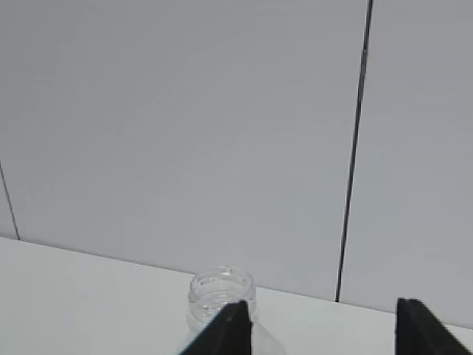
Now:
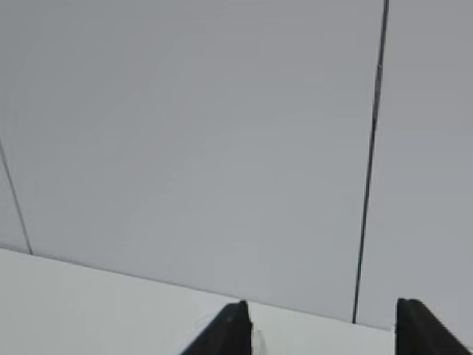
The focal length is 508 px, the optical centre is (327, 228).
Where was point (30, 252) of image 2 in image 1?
[18, 238]
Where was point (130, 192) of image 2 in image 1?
[121, 177]
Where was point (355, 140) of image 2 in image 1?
[340, 125]
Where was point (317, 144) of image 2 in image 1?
[304, 129]
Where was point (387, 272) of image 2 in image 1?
[370, 253]
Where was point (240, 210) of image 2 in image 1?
[229, 194]
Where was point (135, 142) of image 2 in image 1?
[127, 128]
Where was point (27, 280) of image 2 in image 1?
[18, 265]
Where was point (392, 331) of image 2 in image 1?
[375, 311]
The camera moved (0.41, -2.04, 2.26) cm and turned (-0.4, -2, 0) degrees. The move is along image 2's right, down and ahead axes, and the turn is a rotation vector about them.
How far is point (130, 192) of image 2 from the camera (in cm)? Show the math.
Same point in image 1: (121, 177)
Lens distortion: small
Without the rotation = (121, 177) rotated by (0.4, 2, 0) degrees = (141, 174)
Disparity in y = 174 - 192 = -18 px
Pixels from centre = 174 - 228 = -54 px
Depth = (focal length × move down - pixels from centre × move ahead) / disparity = (508 × (-2.04) - (-54) × 2.26) / (-18) = (-1036.32 - (-122.04)) / (-18) = -914.28 / (-18) = 50.8 cm
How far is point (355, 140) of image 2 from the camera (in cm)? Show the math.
Same point in image 1: (340, 125)
Lens distortion: small
Without the rotation = (340, 125) rotated by (0.4, 2, 0) degrees = (358, 121)
Disparity in y = 121 - 140 = -19 px
Pixels from centre = 121 - 228 = -107 px
Depth = (focal length × move down - pixels from centre × move ahead) / disparity = (508 × (-2.04) - (-107) × 2.26) / (-19) = (-1036.32 - (-241.82)) / (-19) = -794.5 / (-19) = 41.8 cm
